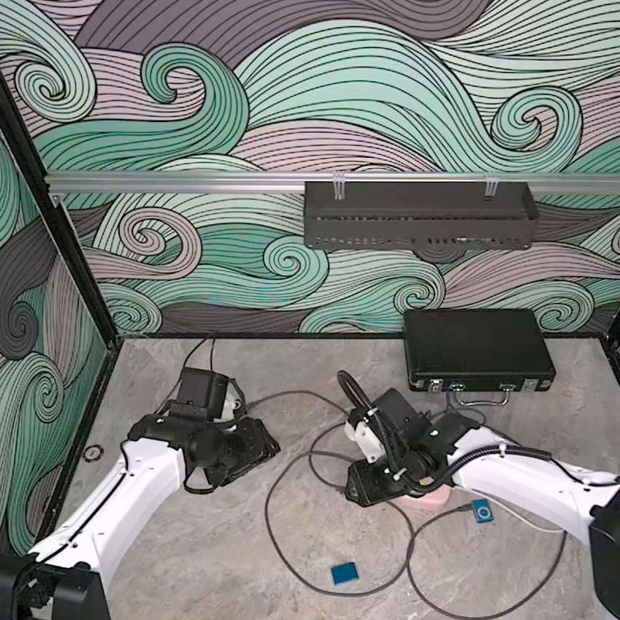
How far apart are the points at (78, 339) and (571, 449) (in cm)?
104.9
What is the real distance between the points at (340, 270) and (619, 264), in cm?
60.0
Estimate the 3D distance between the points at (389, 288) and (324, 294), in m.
0.146
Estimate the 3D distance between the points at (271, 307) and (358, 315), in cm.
20.3
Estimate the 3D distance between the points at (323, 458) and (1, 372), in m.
0.576
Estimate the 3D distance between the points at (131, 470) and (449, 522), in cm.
59.7
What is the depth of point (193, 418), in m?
0.671
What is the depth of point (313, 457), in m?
1.032
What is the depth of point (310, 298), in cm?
119.9
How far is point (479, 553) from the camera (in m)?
0.905
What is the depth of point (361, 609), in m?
0.846
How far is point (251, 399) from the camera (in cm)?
110.9
